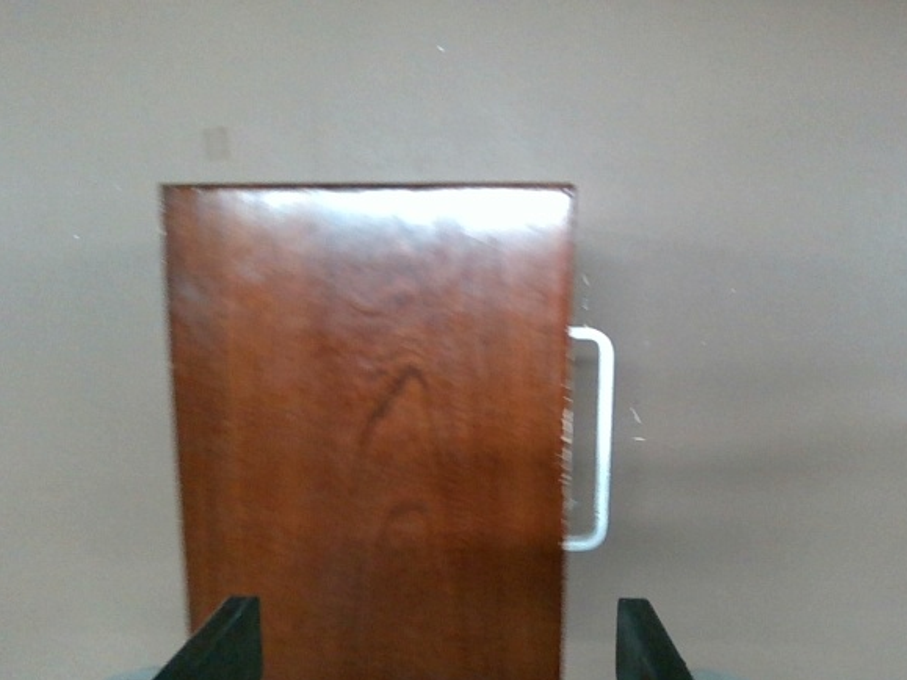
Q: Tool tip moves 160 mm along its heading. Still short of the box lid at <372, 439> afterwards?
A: yep
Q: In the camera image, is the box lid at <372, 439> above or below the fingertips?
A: above
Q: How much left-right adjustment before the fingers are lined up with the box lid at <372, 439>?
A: 2.3 in to the left
